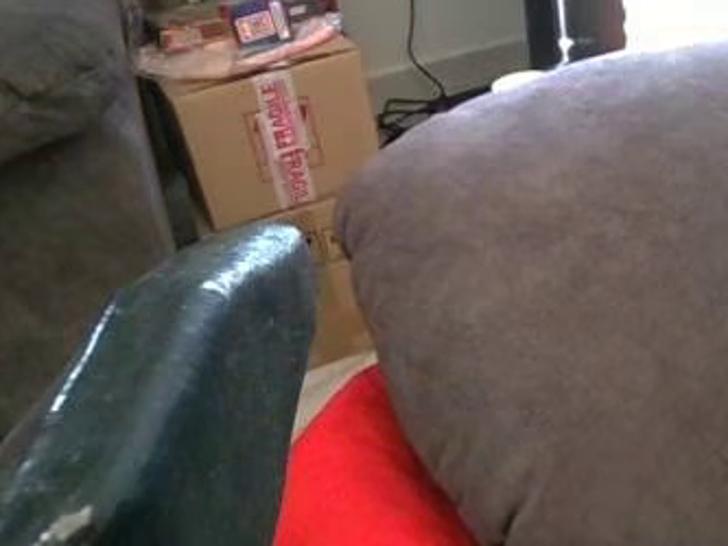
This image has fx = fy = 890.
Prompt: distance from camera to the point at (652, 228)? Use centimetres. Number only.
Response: 33.3

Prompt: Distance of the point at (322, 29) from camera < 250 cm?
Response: yes

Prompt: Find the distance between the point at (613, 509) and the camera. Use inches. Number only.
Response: 11.8

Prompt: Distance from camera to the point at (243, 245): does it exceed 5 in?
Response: no

